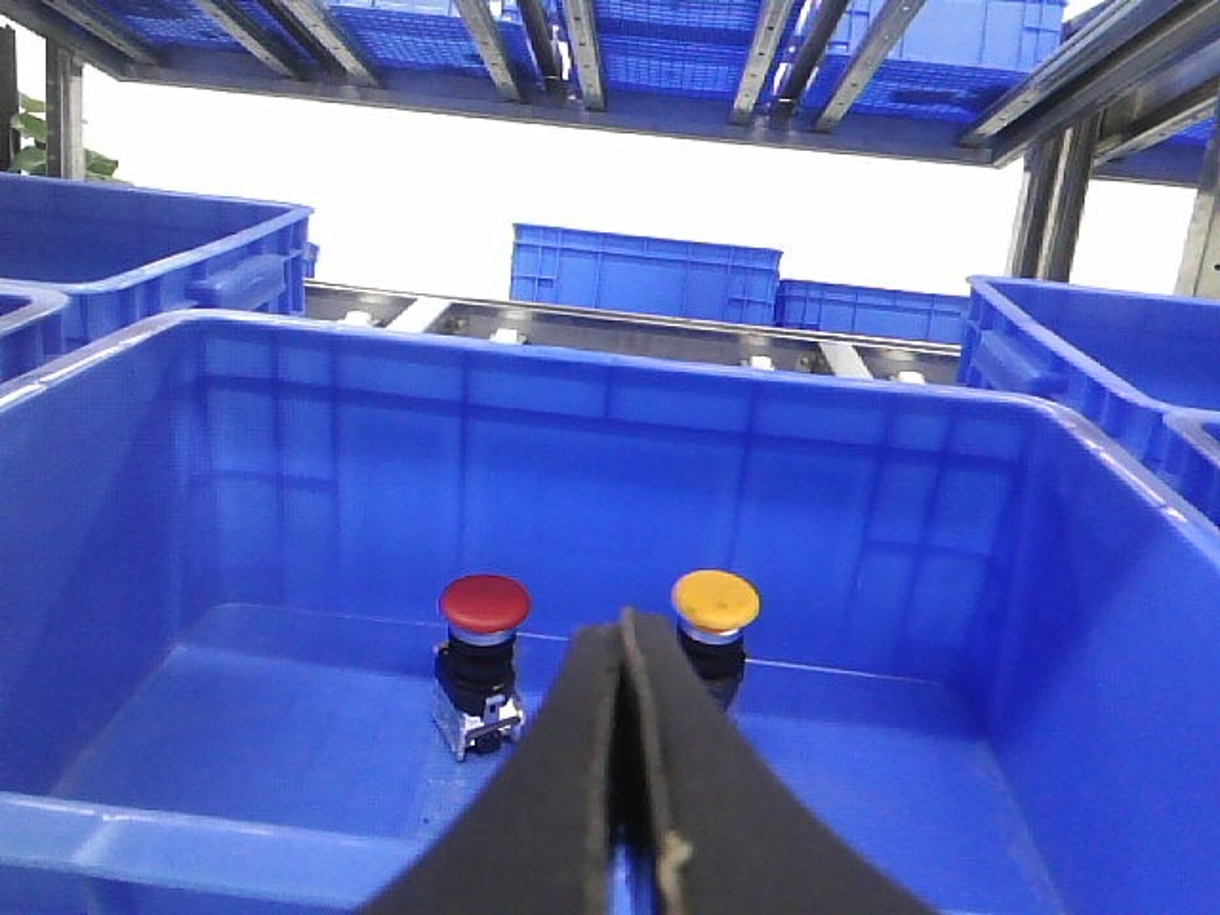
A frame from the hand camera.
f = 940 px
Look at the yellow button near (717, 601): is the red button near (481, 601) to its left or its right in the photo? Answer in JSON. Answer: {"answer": "left"}
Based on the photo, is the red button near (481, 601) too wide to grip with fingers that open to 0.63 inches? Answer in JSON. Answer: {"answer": true}
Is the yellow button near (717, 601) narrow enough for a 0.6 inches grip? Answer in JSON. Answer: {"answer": false}
